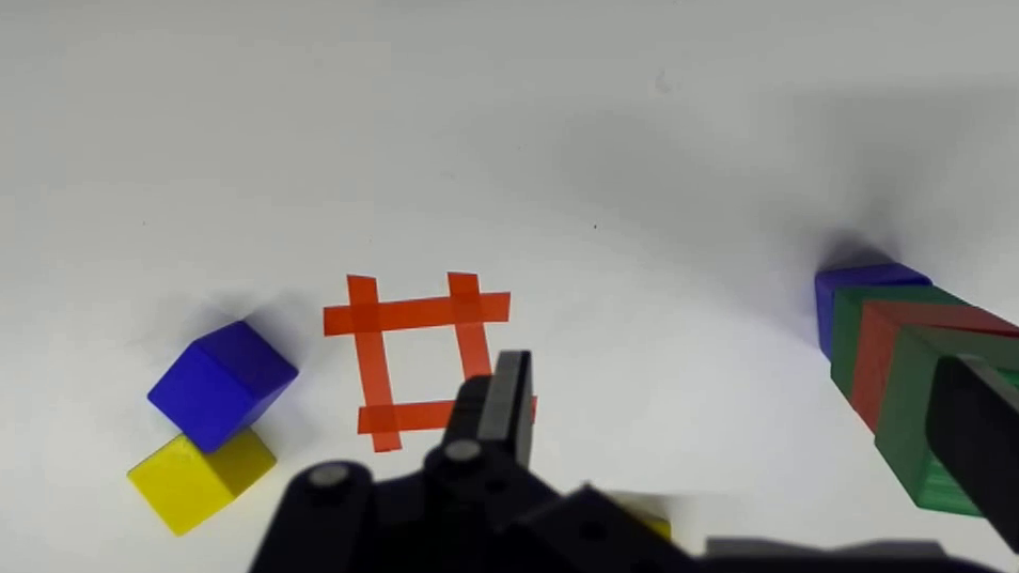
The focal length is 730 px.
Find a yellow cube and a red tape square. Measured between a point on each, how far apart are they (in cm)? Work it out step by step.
Yellow cube: at (188, 493), depth ≈ 43.1 cm
Red tape square: at (373, 366), depth ≈ 45.7 cm
Offset across the image ≈ 12.4 cm
Depth offset = 45.7 − 43.1 = 2.6 cm
Distance = √(offset across the image² + depth offset²) = √(12.4² + 2.6²) = 12.7 cm
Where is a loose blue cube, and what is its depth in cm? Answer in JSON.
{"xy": [218, 391], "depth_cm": 41.6}
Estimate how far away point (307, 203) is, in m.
0.441
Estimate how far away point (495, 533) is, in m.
0.098
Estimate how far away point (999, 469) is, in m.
0.134
